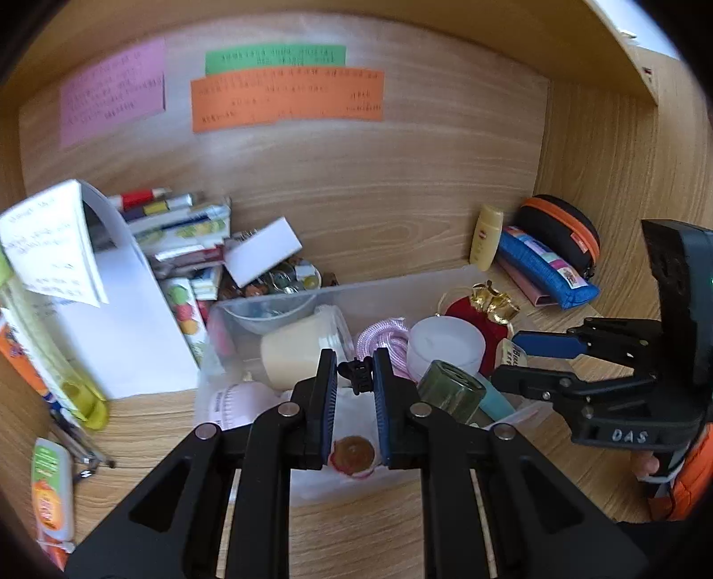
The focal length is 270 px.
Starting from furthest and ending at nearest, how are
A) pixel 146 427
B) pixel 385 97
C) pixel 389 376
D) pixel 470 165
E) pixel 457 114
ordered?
pixel 470 165 → pixel 457 114 → pixel 385 97 → pixel 146 427 → pixel 389 376

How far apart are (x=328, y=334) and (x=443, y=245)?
286mm

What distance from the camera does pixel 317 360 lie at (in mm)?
193

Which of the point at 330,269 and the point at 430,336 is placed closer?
the point at 430,336

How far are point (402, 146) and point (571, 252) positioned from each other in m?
0.286

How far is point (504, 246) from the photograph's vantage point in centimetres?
37.6

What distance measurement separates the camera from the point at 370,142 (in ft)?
0.946

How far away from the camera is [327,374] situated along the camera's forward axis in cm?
10.1

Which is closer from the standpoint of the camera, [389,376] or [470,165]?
[389,376]

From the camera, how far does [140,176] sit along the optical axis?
20.8 centimetres

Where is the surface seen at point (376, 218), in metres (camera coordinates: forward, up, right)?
(0.347, 0.090, 0.027)

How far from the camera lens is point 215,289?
206 mm

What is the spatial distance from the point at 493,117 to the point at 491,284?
0.928 feet

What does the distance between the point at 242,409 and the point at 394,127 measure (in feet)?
1.052

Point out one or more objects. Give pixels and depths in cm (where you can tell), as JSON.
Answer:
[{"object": "small black clip", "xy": [355, 377], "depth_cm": 12.1}, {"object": "brown-faced trinket", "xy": [354, 454], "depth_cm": 11.2}, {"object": "cream jar", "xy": [298, 353], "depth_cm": 19.6}, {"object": "pink cord coil", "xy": [385, 338]}]

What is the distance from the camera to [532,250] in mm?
338

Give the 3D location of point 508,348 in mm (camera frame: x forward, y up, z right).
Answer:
(170, -43, 108)

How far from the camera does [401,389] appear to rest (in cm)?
9.3
